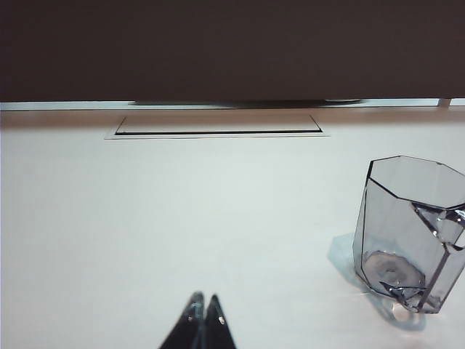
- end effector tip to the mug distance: 19.1cm
